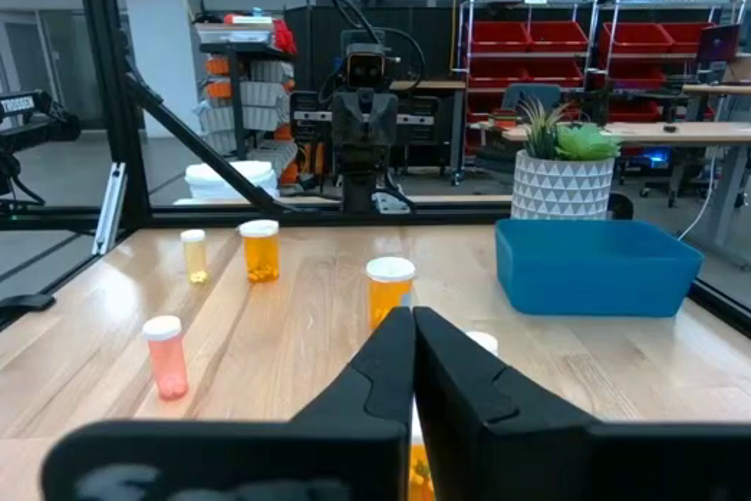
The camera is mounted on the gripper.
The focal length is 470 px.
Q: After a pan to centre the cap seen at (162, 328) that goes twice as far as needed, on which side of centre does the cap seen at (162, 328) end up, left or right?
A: right
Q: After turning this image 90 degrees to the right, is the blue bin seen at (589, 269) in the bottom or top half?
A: bottom
